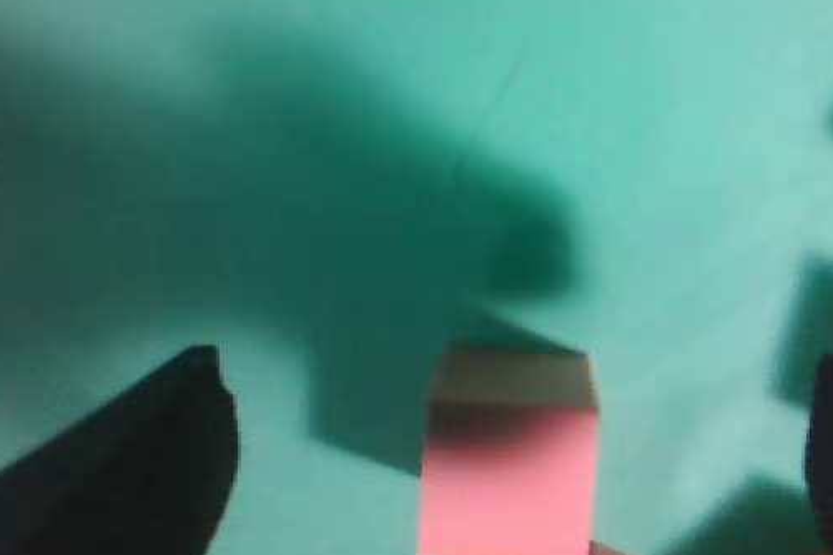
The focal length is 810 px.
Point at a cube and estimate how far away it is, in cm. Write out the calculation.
Pixel: (507, 496)
Edge pixels: (425, 445), (597, 462)
Span in pixels = sqrt((597 - 425)**2 + (462 - 445)**2) = 173 px
Physical span ~ 2.8 cm
Distance from the camera = focal length * physical span / span in pixels = 810 * 2.8 / 173 = 13.1 cm
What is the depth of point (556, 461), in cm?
13.0
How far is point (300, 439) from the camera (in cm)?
17.5
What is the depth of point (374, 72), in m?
0.166
